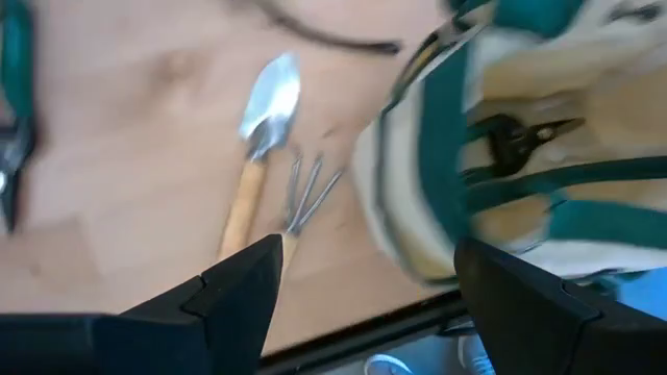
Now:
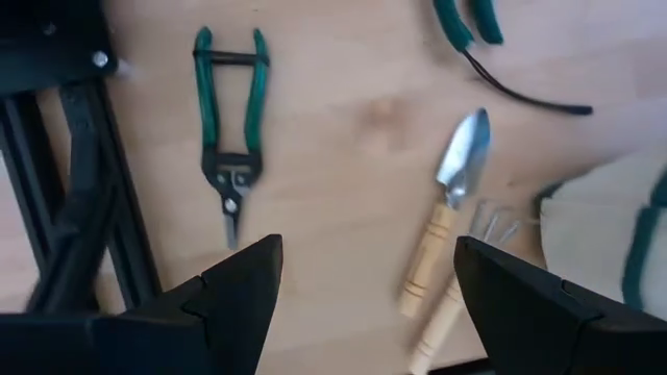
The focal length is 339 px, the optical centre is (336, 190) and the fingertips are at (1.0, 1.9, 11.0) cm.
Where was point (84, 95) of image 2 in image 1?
out of view
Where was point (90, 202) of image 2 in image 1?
out of view
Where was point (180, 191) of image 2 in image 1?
out of view
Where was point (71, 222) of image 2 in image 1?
out of view
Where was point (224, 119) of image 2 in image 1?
out of view
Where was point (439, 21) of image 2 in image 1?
out of view
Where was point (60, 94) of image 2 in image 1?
out of view
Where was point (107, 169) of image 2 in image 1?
out of view
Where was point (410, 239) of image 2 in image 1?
[221, 202]
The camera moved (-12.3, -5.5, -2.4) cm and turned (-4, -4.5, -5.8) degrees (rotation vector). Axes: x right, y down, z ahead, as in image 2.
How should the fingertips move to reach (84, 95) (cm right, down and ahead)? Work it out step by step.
Match in image 1: out of view, so can't triangulate
Depth by eye ≈ 23.7 cm
Right of the camera ≈ -17.9 cm
Down from the camera ≈ -6.8 cm
Offset = (right, down, depth) - fingertips = (-17.9, -6.8, 23.7) - (1.0, 1.9, 11.0) = (-18.9, -8.7, 12.7) cm
Between the fingers? no
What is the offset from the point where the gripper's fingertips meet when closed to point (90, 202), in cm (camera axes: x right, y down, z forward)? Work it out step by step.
Match in image 1: out of view, so can't triangulate
Depth by eye ≈ 22.2 cm
Right of the camera ≈ -16.4 cm
Down from the camera ≈ 0.8 cm
Offset = (right, down, depth) - fingertips = (-16.4, 0.8, 22.2) - (1.0, 1.9, 11.0) = (-17.4, -1.1, 11.2) cm
Between the fingers? no
